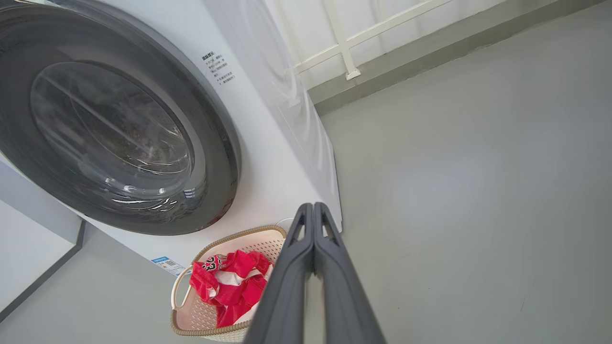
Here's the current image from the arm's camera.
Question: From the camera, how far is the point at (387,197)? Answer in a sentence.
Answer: In this image, the depth of the point at (387,197) is roughly 67.4 centimetres.

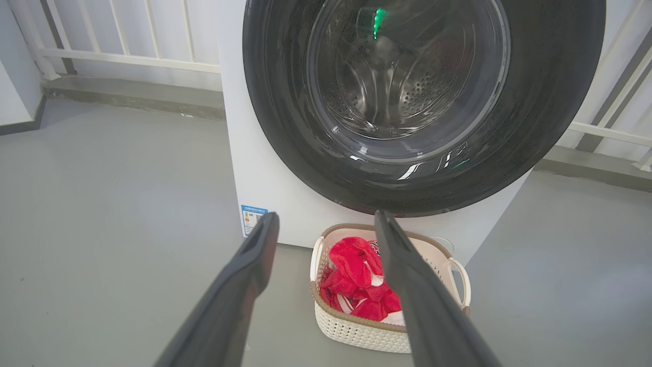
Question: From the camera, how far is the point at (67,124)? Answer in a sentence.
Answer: In this image, the depth of the point at (67,124) is roughly 94.3 centimetres.

